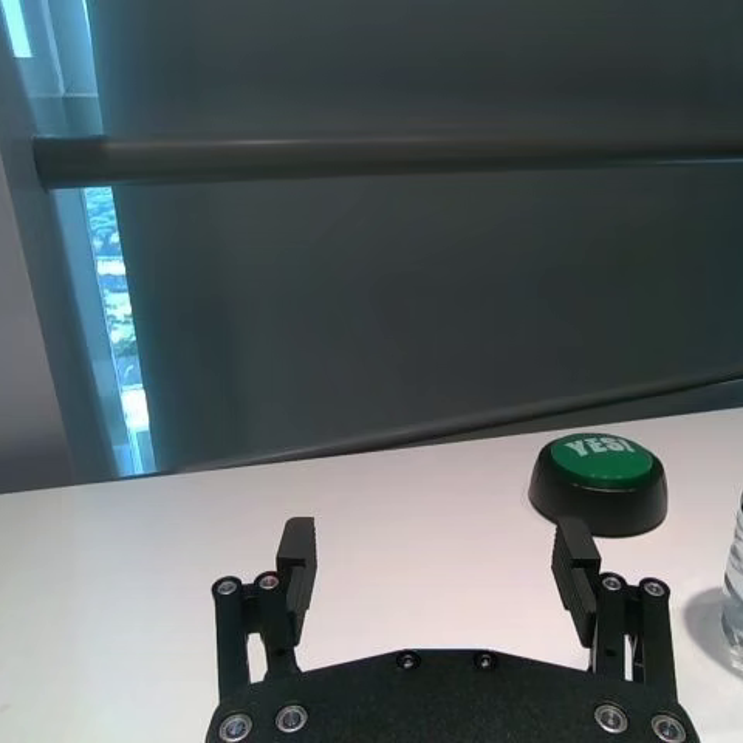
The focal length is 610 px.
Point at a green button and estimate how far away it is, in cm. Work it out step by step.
Location: (599, 460)
Endpoints: (550, 454), (652, 467)
Size in the image = sqrt((652 - 550)^2 + (467 - 454)^2) = 103 px
Actual size ≈ 6.1 cm
Distance = focal length * actual size / size in the image = 610 * 6.1 / 103 = 36.1 cm
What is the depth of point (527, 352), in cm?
96.8
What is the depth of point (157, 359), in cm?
82.7
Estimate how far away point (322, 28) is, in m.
0.778
